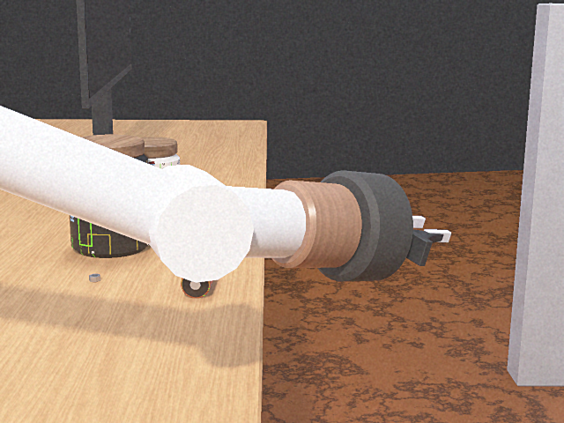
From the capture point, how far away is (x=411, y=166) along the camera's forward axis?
15.462 ft

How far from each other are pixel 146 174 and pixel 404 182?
4.101 m

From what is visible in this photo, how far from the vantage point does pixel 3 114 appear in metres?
0.447

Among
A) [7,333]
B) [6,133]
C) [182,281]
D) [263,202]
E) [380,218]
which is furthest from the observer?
[182,281]

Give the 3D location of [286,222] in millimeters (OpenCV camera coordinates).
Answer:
(3, 7, 500)

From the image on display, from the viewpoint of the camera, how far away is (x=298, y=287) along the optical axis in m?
2.815

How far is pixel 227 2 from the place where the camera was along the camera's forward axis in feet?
14.005

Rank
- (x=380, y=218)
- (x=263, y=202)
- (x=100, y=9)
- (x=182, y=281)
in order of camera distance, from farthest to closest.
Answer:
(x=100, y=9)
(x=182, y=281)
(x=380, y=218)
(x=263, y=202)

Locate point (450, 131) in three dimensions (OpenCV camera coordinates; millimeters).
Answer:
(977, -462, 4713)

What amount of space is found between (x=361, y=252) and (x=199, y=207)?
0.430 feet

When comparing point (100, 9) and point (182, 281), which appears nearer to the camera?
point (182, 281)

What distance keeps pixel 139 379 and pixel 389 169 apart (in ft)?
13.811

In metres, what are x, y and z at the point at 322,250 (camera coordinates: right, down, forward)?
(0.026, 0.025, 0.516)

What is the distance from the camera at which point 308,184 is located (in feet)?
1.716

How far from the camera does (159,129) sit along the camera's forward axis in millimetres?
1657

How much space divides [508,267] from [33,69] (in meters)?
2.558

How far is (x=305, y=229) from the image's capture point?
50.9 centimetres

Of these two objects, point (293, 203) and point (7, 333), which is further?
point (7, 333)

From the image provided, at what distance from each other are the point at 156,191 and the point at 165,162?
0.440 m

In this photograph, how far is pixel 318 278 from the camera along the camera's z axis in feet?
9.536

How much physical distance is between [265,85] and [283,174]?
20.15 inches

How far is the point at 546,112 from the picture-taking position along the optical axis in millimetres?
1920

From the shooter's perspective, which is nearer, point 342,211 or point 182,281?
point 342,211
